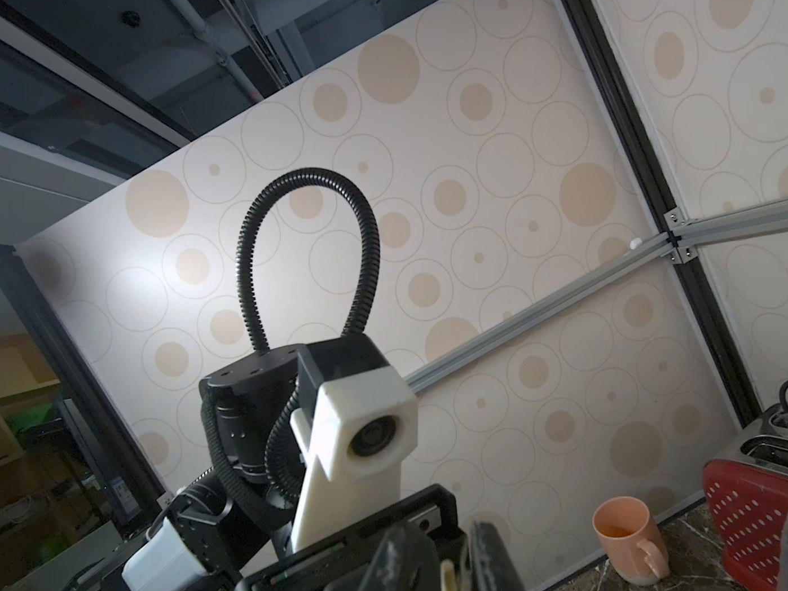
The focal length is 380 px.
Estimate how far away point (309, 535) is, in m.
0.159
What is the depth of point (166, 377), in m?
0.667
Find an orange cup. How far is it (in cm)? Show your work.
Pixel: (635, 555)
Endpoints: (606, 553), (657, 528)
Span in the image = sqrt((657 - 606)^2 + (553 - 528)^2) = 57 px
True span ≈ 8.5 cm
Depth = focal length * true span / span in the image = 380 * 8.5 / 57 = 56.7 cm
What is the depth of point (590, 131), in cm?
67.3
